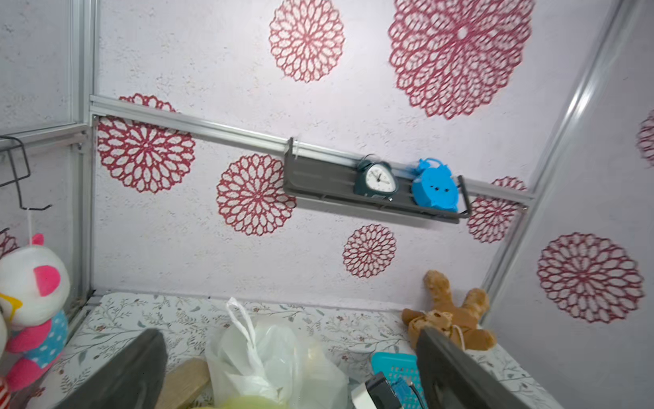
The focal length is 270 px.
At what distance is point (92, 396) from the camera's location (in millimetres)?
61

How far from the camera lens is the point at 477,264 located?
96.1cm

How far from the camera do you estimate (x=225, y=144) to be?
1.946 feet

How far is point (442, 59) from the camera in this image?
26.24 inches

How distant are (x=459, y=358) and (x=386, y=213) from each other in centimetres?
72.5

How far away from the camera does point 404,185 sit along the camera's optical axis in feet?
2.312

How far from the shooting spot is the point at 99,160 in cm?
52.2

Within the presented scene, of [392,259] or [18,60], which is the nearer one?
[18,60]

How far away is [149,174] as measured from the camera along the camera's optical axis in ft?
1.848

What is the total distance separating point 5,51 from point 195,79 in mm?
274

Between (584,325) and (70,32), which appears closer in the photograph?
(70,32)

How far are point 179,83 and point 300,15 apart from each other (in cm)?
28.6

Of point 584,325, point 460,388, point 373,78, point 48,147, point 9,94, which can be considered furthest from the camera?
point 584,325

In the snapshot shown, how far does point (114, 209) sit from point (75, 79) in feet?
0.866

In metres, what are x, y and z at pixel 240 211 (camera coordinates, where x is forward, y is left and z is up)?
(0.658, 0.223, -0.016)

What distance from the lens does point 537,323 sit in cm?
84.8

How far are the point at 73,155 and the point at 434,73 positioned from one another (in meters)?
0.820

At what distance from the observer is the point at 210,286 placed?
0.704 meters

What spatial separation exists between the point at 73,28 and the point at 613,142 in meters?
1.208

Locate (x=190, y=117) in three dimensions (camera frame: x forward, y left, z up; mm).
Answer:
(536, 295, 175)

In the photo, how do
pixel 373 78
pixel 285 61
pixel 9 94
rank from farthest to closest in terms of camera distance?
pixel 373 78 > pixel 285 61 > pixel 9 94

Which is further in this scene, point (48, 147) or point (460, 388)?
point (48, 147)

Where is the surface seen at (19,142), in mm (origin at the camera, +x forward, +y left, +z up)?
(332, 442, 83)
